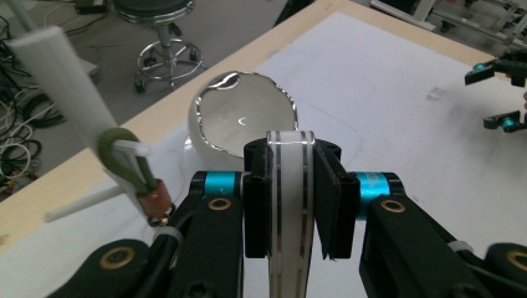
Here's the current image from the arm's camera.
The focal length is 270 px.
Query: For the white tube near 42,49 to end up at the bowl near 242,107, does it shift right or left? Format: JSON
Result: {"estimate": "right"}
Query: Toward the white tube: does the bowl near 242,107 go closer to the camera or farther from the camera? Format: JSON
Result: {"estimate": "closer"}
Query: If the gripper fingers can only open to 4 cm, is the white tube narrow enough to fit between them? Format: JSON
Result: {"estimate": true}
